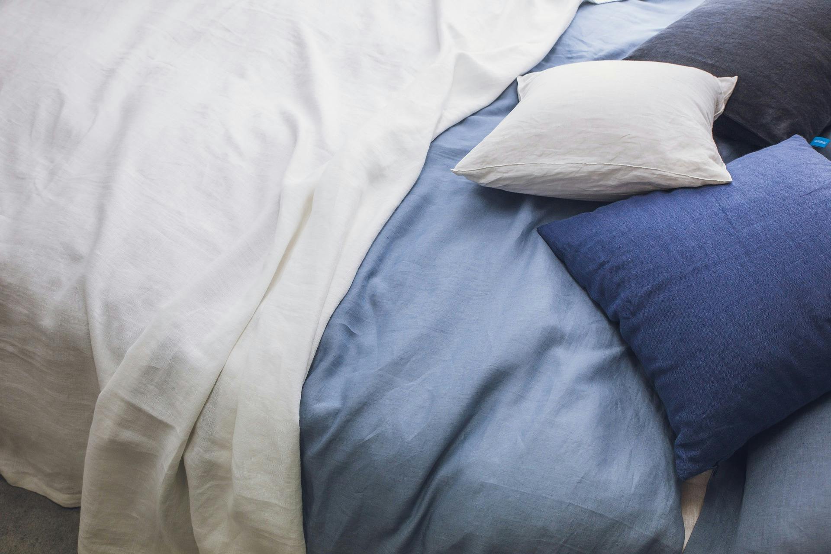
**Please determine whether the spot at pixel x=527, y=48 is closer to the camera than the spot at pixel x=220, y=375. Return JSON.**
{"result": false}

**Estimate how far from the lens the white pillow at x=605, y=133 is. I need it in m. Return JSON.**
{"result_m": 1.23}

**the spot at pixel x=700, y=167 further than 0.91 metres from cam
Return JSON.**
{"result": true}

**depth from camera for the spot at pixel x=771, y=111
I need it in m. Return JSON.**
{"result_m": 1.37}

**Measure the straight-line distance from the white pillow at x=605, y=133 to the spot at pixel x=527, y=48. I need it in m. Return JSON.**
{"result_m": 0.45}

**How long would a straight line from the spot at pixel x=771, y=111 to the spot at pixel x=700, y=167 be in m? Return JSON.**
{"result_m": 0.28}

